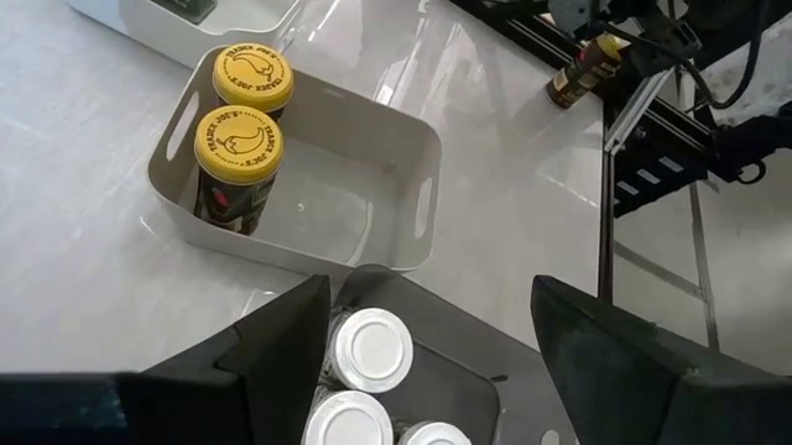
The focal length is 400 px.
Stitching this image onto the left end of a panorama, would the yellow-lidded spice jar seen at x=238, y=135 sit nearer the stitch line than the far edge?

no

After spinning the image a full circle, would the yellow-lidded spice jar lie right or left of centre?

left

